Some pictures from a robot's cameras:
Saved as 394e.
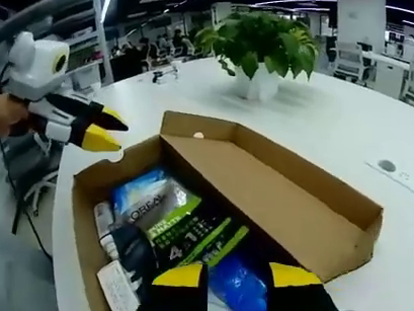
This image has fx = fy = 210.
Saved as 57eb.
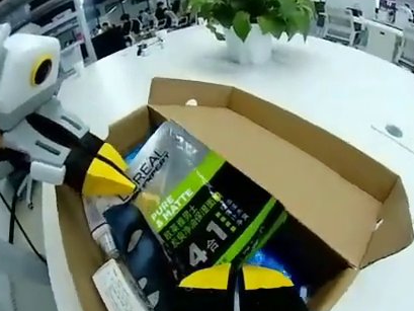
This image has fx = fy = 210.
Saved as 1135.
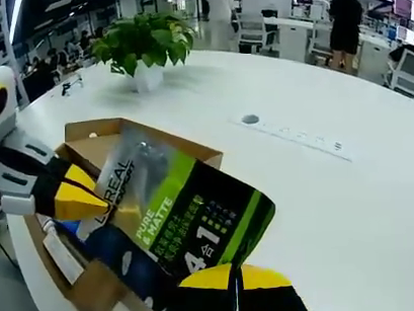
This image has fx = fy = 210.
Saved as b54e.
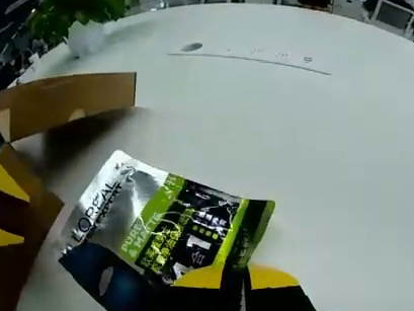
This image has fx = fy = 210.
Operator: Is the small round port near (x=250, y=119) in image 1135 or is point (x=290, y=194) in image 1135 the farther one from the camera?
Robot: The small round port near (x=250, y=119) in image 1135.
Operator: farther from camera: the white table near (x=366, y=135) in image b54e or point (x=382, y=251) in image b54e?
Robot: The white table near (x=366, y=135) in image b54e.
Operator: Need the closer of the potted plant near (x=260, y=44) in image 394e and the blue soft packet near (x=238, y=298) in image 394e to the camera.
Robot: The blue soft packet.
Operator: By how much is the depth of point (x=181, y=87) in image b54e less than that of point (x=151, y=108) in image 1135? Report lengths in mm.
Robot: 356 mm.
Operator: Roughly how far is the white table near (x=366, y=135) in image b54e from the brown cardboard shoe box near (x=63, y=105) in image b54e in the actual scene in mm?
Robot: 289 mm.
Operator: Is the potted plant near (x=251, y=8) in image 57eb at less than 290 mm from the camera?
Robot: No.
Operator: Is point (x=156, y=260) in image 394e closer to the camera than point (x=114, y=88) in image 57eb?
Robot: Yes.
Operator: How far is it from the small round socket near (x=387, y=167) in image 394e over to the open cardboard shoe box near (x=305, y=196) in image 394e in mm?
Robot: 223 mm.
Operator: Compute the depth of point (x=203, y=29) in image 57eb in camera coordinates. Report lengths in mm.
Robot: 1308 mm.
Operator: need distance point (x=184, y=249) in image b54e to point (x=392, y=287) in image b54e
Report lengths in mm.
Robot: 149 mm.
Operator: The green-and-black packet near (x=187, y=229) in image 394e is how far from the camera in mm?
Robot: 207 mm.
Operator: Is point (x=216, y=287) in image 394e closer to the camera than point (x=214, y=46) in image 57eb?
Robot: Yes.
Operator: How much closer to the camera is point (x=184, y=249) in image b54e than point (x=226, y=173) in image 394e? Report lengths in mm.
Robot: 122 mm.
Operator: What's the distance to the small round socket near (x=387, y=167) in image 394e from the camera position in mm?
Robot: 306 mm.
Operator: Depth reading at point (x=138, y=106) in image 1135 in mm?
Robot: 652 mm.
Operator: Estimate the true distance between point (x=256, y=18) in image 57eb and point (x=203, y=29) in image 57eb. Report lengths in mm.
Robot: 1014 mm.
